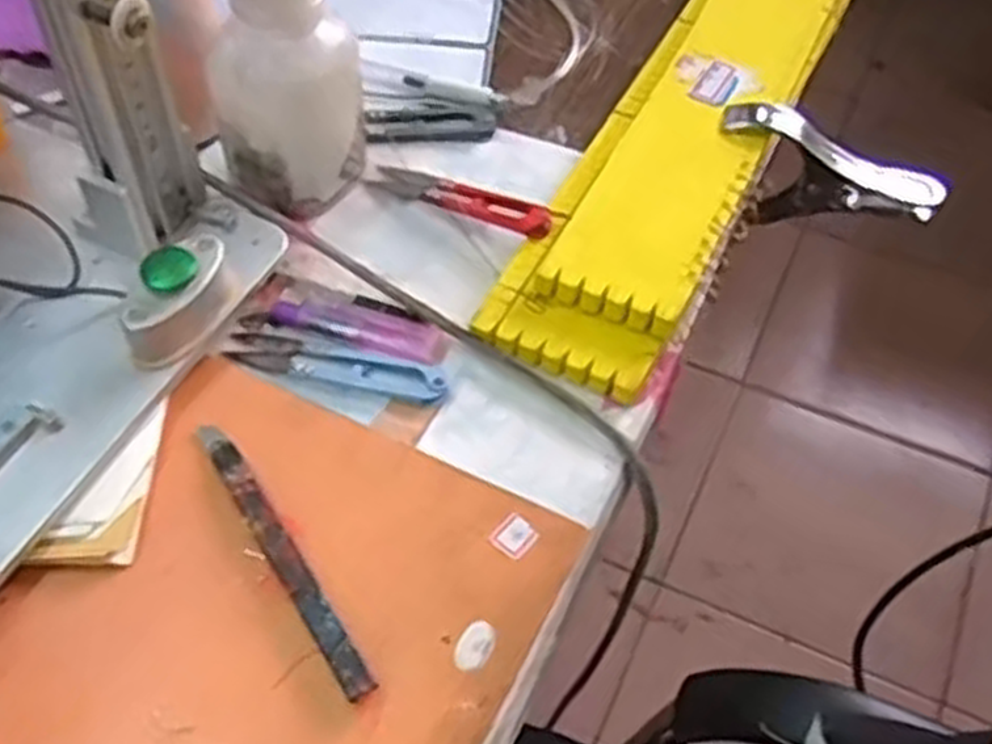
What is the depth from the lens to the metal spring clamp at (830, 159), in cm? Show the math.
Opposite edges: (723, 112), (949, 192)
Physical span across the view ~ 12.3 cm
Apparent span = sqrt((949 - 723)**2 + (192 - 112)**2) = 240 px
Focal length ~ 1040 px
Depth = focal length * physical span / apparent span = 1040 * 12.3 / 240 = 53.3 cm
